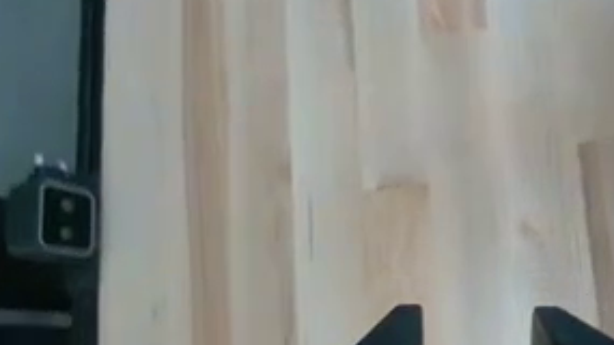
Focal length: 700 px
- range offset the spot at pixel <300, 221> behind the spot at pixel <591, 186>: 2.6 inches
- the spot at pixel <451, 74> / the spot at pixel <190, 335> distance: 9.1 inches
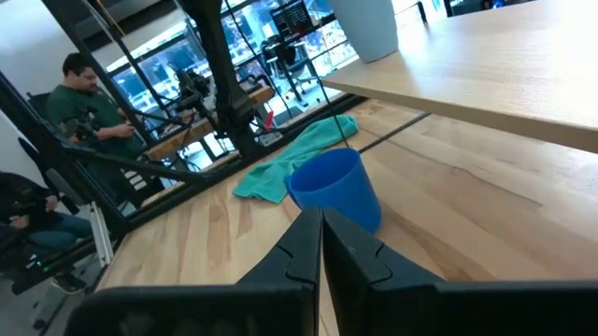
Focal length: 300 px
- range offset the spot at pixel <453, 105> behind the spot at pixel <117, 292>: 6.7 inches
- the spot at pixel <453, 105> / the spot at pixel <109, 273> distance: 25.6 inches
